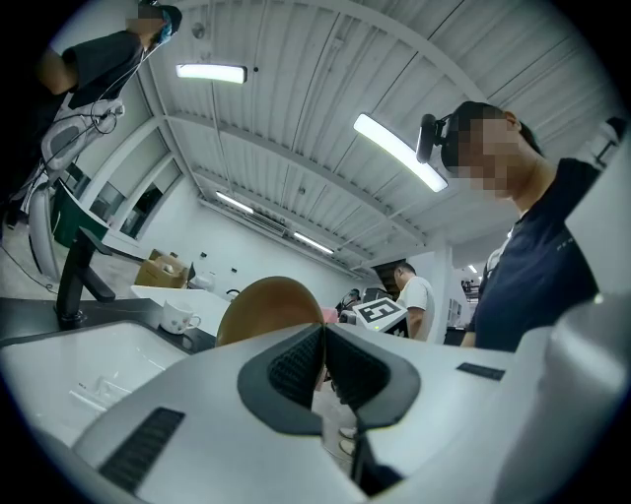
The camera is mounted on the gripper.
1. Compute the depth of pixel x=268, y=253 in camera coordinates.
Estimated at 4.5 meters.
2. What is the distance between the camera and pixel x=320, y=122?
It's 1.5 meters away.
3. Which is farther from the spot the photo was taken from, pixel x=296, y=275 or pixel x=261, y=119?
pixel x=296, y=275
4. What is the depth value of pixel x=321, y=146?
Pixel x=321, y=146 sits about 1.8 meters away.
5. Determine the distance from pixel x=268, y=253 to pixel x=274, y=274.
Around 0.7 meters.
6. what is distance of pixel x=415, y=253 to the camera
About 2.6 meters.
